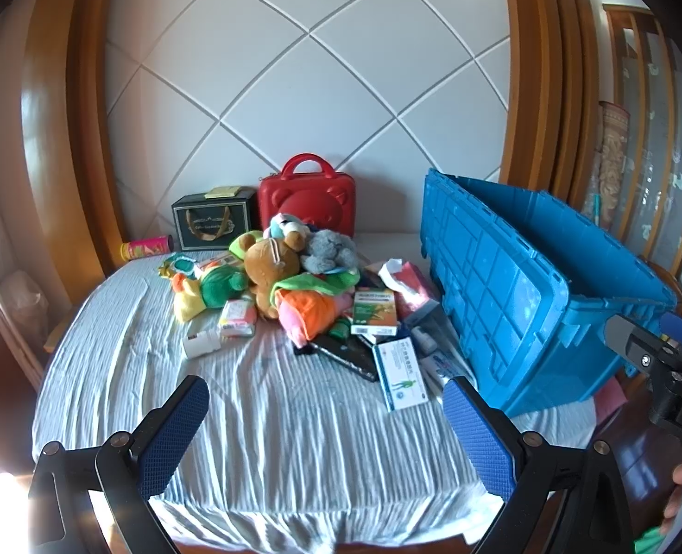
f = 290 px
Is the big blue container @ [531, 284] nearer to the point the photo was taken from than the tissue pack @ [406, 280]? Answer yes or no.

Yes

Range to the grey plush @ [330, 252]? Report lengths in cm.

Looks like 58.0 cm.

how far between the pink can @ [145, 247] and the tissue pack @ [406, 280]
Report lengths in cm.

~87.7 cm

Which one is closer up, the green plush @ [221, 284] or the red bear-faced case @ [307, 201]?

The green plush is closer to the camera.

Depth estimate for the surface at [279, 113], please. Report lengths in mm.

Estimated at 819 mm.

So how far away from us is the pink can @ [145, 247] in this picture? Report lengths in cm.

The pink can @ [145, 247] sits about 84.5 cm away.

